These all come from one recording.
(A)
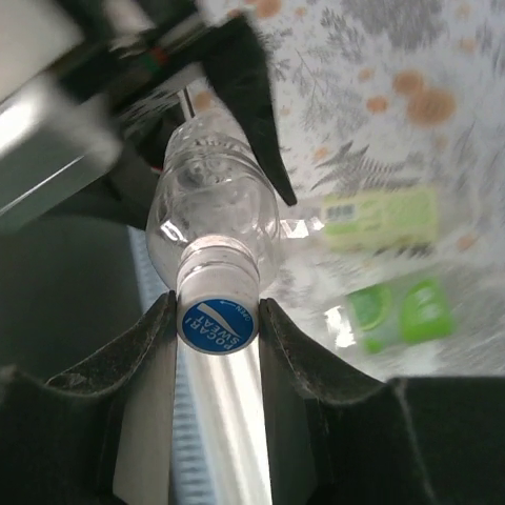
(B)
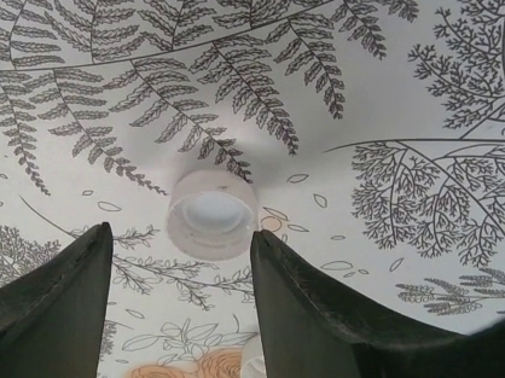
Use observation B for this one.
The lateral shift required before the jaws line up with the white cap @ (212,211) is 0.4 inches right.
